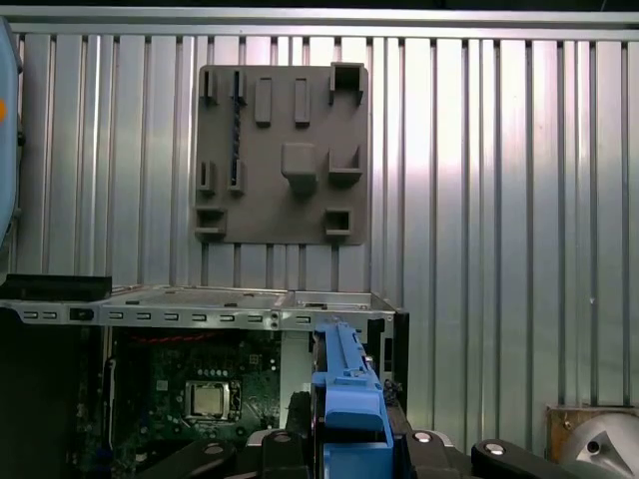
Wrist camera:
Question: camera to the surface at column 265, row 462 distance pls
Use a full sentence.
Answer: The surface at column 265, row 462 appears at a camera distance of 9.6 cm.

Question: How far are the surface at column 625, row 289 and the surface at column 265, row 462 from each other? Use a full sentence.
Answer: The direct distance between the surface at column 625, row 289 and the surface at column 265, row 462 works out to 54.5 cm.

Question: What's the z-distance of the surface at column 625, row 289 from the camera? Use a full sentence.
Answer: The camera sees the surface at column 625, row 289 at a depth of 47.9 cm.

